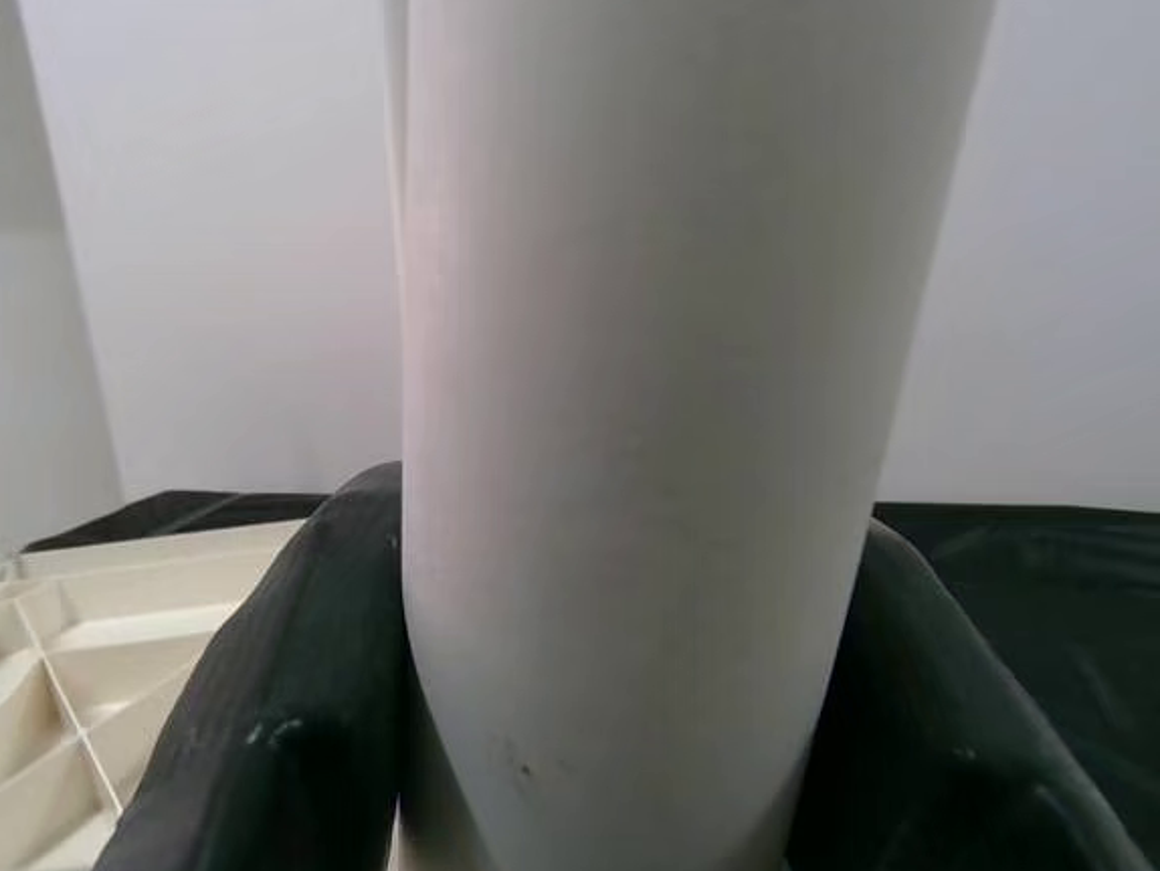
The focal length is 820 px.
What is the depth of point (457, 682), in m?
0.060
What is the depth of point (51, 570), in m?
0.515
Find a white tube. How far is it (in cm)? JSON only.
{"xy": [627, 486], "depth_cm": 5.4}
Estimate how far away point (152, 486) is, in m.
0.867
